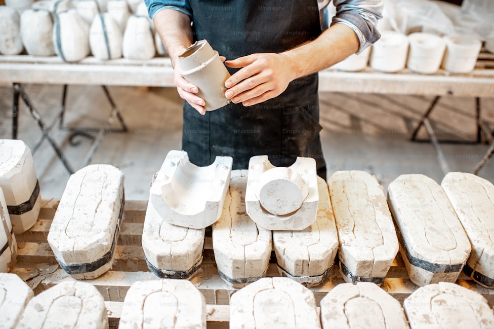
Prompt: The spot at pixel [268, 47] — depth? Answer in m. Round it.
Response: 1.7

Prompt: Looking at this photo, what's the depth of the mold with black band near [99, 261]? Answer in m. Round it.
Response: 1.5

Prompt: Can you tell how far the white plaster form near [240, 238] is from the camera? Answer in m. Round it.
Response: 1.5

Prompt: Camera-to-clay vessel range? Answer in m. Round it.
Response: 1.4

